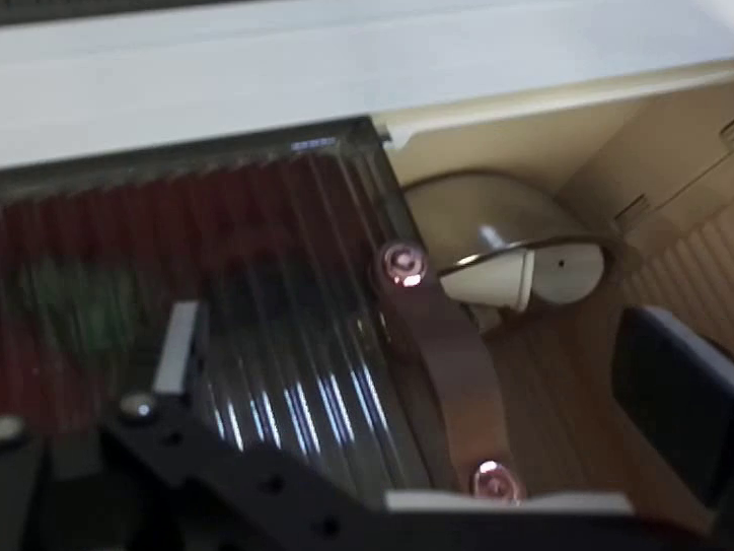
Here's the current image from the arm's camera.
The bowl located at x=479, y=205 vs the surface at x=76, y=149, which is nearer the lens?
Going with the surface at x=76, y=149.

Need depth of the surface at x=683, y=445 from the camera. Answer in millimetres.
That's 145 millimetres.

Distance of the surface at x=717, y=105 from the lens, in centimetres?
It's 42.1 centimetres away.

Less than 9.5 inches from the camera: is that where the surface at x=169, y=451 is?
Yep

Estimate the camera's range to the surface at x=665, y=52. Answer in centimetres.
It's about 34.2 centimetres away.

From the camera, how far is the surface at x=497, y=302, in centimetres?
Looks like 43.3 centimetres.

